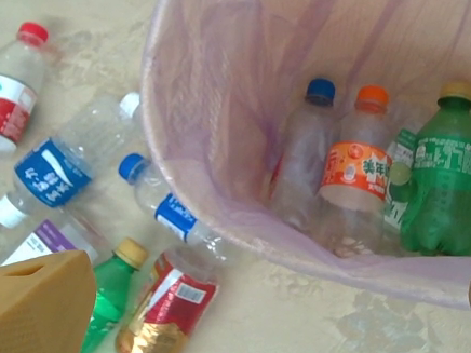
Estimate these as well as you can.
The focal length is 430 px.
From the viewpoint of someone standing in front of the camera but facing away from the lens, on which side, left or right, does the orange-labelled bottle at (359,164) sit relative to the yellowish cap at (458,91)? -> Left.
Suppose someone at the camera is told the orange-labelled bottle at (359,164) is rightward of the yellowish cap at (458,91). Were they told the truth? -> No.
